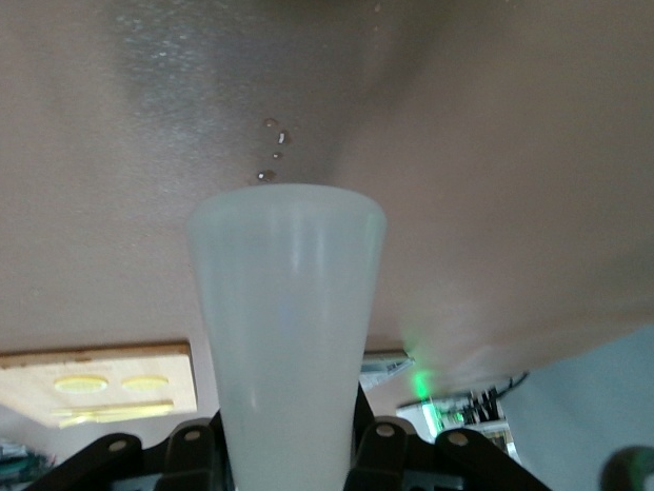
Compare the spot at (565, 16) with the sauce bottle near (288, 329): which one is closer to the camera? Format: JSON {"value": "sauce bottle near (288, 329)"}
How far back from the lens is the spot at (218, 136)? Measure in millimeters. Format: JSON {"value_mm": 224}
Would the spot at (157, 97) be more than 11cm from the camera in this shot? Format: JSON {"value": true}
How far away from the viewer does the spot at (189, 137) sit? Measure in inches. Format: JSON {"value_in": 8.7}
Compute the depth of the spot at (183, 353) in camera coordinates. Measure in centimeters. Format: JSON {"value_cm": 47.6}
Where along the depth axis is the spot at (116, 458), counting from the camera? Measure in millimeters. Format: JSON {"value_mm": 105}
